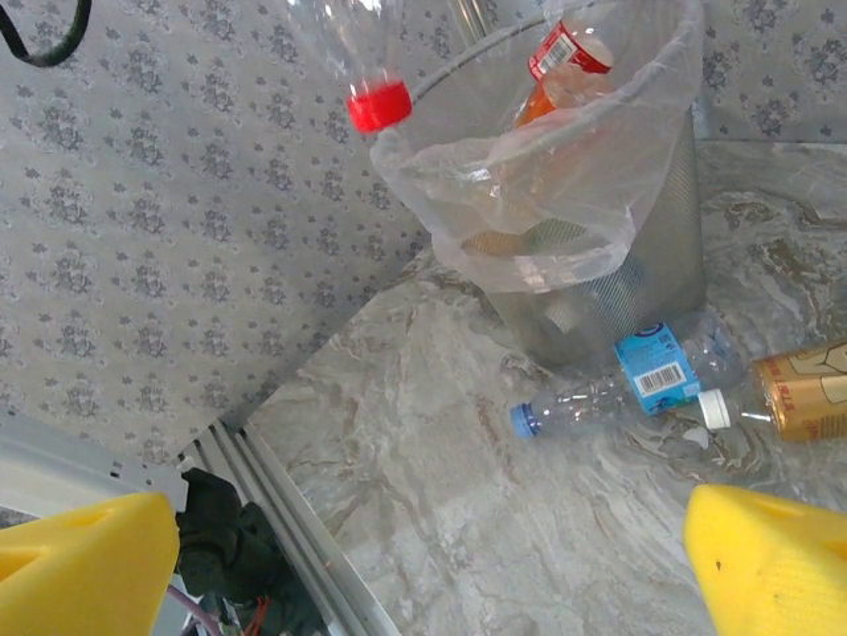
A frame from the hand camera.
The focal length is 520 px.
Horizontal centring requires the crushed blue-labelled bottle at pixel 657,371 to move toward the left.
The crushed blue-labelled bottle at pixel 657,371 lies, in relation to the orange bottle at pixel 807,391, on the left side of it in the image.
